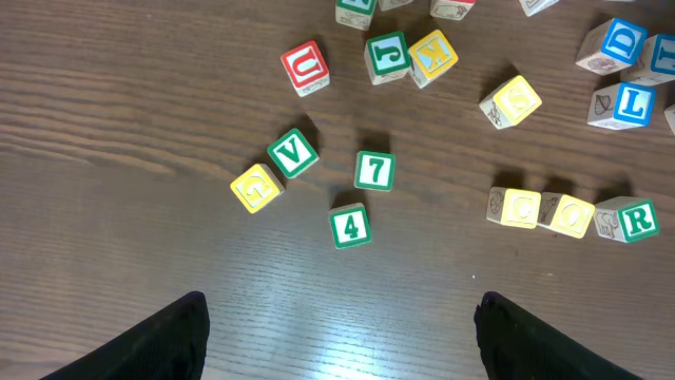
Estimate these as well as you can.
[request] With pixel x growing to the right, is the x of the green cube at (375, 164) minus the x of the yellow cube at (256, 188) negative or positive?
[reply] Positive.
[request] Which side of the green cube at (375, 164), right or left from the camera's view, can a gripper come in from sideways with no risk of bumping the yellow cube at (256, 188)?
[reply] Right.
